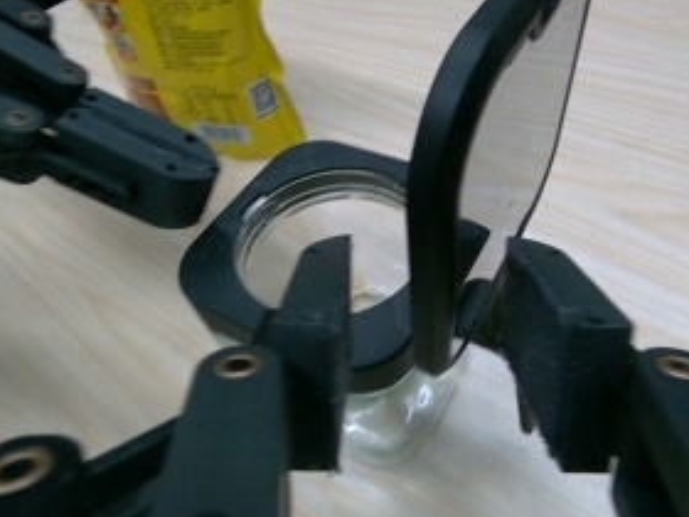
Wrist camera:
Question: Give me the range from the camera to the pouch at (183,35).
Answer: about 25 centimeters

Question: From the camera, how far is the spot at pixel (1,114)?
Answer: about 13 centimeters

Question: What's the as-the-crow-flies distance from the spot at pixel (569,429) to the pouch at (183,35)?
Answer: about 25 centimeters

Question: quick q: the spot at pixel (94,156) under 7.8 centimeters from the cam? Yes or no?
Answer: no

